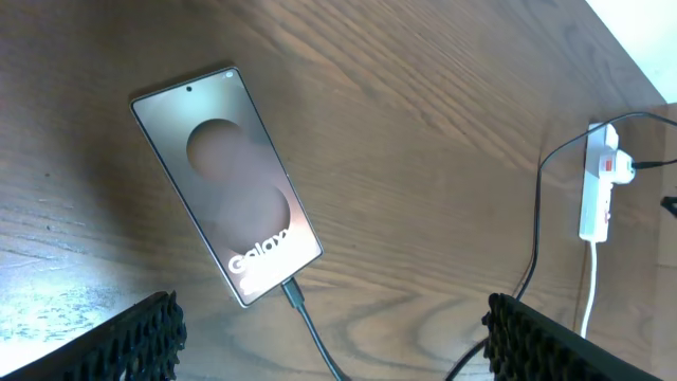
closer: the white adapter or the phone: phone
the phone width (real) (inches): 3.0
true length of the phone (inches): 6.4
